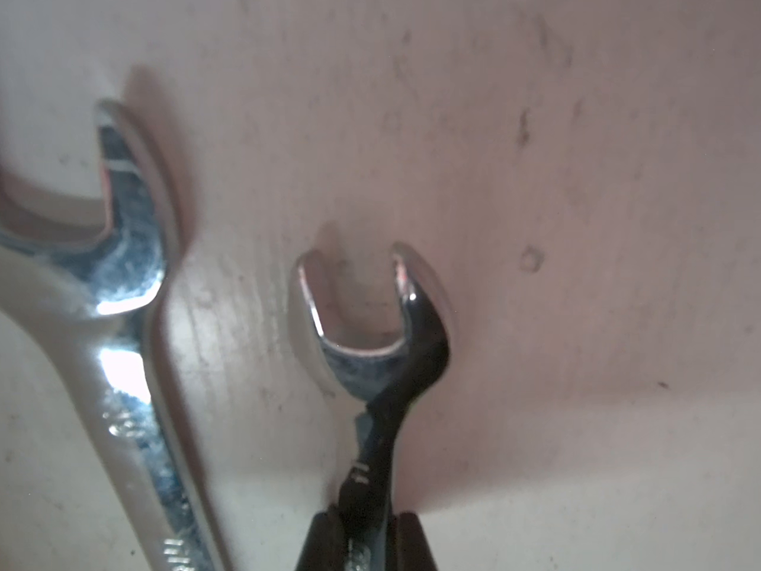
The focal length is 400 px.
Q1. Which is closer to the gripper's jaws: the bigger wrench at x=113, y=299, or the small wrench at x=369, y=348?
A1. small wrench

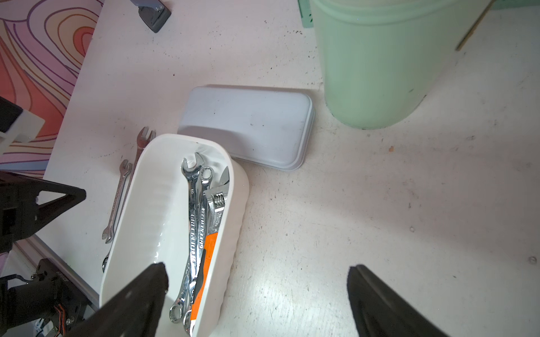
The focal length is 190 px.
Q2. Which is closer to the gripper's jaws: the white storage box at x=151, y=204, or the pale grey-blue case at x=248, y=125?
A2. pale grey-blue case

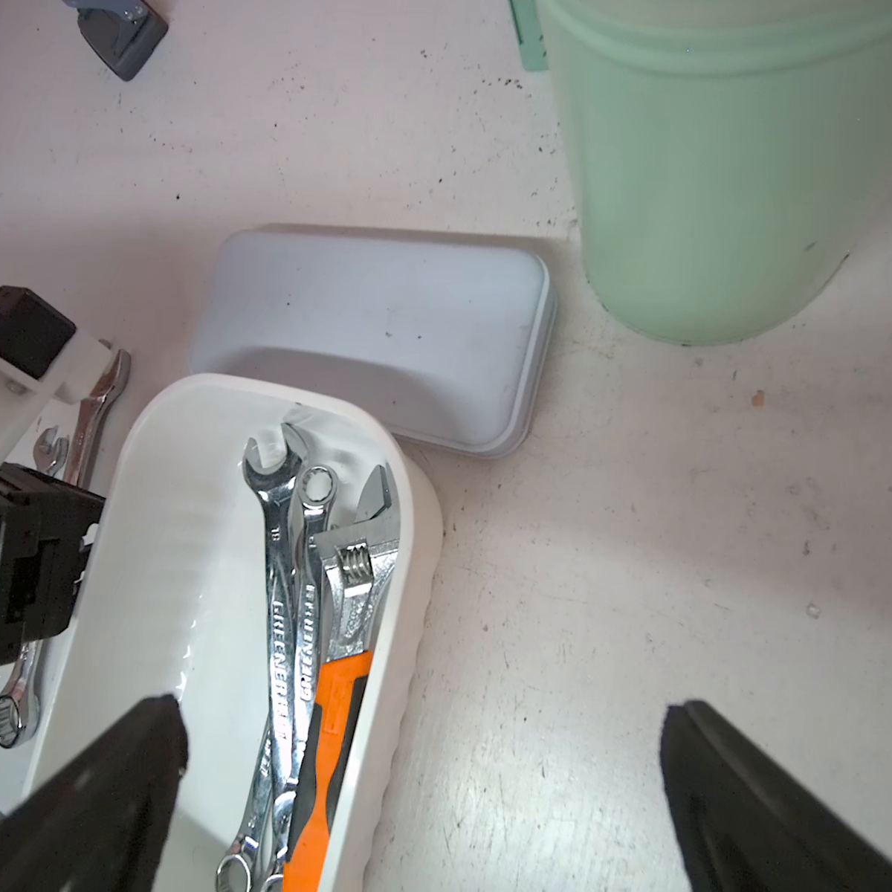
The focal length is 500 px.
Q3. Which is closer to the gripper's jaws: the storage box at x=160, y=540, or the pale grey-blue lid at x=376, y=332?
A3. pale grey-blue lid

